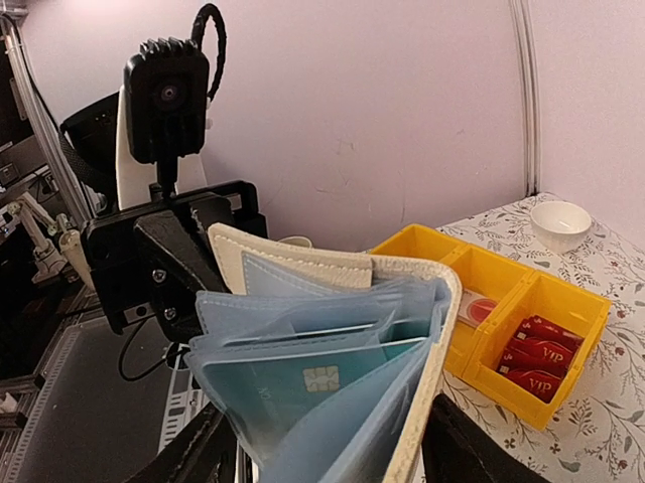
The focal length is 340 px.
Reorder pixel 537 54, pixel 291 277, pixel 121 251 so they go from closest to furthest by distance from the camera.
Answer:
pixel 291 277
pixel 121 251
pixel 537 54

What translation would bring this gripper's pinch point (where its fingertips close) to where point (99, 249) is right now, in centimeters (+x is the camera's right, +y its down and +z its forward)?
(-10.7, -4.8, 4.4)

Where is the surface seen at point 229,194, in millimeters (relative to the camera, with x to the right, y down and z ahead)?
(-52, -25, 184)

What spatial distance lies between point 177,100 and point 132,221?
59mm

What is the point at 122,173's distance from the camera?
15.1 centimetres

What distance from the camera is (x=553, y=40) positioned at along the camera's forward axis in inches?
20.23

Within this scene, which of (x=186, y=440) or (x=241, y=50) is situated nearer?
(x=186, y=440)

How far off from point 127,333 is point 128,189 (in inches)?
24.75

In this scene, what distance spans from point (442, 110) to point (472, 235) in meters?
0.269

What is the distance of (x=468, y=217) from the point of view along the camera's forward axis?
70.7 cm

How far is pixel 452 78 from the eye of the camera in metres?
0.626

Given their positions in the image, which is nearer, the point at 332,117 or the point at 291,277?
the point at 291,277

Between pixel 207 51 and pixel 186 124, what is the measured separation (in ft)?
1.657

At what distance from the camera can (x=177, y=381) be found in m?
0.498

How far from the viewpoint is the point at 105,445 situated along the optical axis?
39.7cm

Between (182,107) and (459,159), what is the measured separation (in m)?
0.696

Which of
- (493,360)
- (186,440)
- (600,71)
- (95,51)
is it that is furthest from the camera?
(95,51)

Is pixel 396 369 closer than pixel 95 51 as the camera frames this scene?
Yes

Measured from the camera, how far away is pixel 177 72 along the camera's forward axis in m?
0.121

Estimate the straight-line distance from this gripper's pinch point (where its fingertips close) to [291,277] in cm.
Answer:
4.3

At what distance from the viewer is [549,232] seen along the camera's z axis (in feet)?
1.615

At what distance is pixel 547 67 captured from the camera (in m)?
0.567

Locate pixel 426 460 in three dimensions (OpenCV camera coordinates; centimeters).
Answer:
(3.2, 6.8, 8.7)

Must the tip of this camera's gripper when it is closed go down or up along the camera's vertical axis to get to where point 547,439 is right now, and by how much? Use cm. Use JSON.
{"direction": "down", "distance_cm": 17.0}

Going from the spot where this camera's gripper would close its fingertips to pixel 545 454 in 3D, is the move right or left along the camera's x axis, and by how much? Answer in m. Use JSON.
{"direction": "right", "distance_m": 0.238}

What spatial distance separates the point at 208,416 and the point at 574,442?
39.9 cm

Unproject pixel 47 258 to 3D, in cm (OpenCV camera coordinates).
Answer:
(-104.0, 7.0, 100.2)
